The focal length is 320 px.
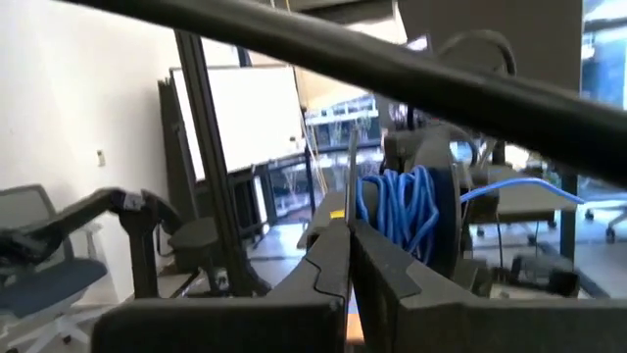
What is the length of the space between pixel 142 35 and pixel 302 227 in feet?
8.226

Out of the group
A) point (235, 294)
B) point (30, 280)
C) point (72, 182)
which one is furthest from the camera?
point (72, 182)

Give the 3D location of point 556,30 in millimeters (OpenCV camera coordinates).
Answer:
(2093, -1293, 2765)

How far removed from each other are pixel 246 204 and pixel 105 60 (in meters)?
1.713

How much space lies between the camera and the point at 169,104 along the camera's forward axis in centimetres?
296.4

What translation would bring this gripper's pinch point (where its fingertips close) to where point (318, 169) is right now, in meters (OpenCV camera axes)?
(-0.017, -0.112, 3.417)

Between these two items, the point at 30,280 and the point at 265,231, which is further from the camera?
the point at 265,231

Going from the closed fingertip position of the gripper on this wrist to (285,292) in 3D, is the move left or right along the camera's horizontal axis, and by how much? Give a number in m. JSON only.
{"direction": "left", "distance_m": 0.017}

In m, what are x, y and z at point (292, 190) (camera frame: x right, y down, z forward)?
(-0.305, 0.149, 3.586)

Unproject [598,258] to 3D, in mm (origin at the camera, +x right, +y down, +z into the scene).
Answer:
(2046, 594, 2304)

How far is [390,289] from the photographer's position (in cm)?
6.2

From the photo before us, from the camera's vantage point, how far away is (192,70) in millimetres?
578

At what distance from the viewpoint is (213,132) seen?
0.605m

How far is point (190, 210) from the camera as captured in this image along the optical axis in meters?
2.933

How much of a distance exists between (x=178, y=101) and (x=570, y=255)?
10.240 feet

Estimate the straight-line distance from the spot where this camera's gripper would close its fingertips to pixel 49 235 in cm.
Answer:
61.8

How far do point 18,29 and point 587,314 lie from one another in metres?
3.068

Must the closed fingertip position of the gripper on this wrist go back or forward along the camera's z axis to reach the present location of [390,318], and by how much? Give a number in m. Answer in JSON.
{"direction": "back", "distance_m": 0.047}

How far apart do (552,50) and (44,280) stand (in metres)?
4.323

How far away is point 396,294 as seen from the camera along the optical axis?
0.059 meters

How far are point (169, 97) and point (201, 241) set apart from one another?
1.678 meters

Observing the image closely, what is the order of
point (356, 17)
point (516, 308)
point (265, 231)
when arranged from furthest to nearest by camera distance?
1. point (265, 231)
2. point (356, 17)
3. point (516, 308)

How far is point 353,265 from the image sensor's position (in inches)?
3.53

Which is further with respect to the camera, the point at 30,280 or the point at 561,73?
the point at 561,73

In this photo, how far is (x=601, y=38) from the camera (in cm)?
289.9

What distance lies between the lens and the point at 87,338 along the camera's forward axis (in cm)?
209.1
